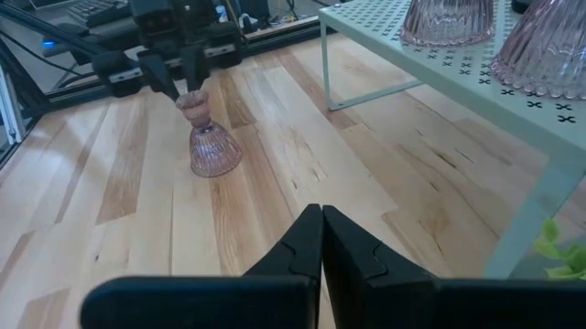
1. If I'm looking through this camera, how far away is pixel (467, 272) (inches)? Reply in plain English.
The z-distance from the camera to pixel (467, 272) is 8.9in.
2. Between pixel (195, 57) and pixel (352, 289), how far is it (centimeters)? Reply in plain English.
The 3D distance between pixel (352, 289) and pixel (195, 57) comes to 37.1cm.
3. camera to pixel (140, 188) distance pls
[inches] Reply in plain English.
The range from the camera to pixel (140, 188) is 14.5in.
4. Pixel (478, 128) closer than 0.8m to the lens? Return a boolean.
true
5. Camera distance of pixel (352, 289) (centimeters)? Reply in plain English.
The distance between the lens and pixel (352, 289) is 6.7cm.
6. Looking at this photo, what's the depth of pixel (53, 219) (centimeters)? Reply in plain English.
From where the picture was taken, pixel (53, 219) is about 35.2cm away.
